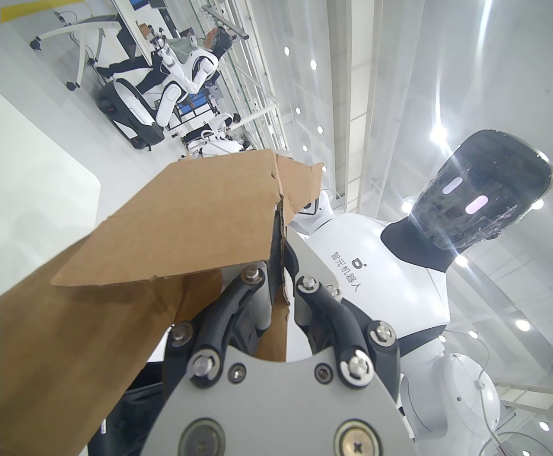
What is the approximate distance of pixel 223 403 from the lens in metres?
0.051

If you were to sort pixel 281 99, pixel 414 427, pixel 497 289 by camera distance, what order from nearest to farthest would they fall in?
pixel 414 427 < pixel 497 289 < pixel 281 99

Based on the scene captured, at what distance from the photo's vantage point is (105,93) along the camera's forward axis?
1966 mm

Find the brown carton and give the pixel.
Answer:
(181, 229)

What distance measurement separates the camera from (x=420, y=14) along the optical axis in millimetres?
2947

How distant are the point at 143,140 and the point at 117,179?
70.7 cm

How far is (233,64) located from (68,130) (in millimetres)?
6053

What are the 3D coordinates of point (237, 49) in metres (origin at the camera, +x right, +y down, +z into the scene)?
(-1.283, -5.162, 5.704)

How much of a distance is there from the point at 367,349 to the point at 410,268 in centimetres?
36.6

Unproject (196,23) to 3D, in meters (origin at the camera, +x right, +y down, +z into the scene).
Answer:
(-2.138, -5.114, 4.794)

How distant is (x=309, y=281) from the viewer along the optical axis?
0.089 meters

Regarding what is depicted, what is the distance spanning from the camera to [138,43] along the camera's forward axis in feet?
4.848

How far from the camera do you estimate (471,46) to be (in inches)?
105.43

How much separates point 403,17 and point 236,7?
399.7 cm

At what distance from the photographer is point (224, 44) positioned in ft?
6.789

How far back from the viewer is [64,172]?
0.442 m

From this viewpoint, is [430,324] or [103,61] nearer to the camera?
[430,324]

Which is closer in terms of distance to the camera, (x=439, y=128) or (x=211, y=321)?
(x=211, y=321)
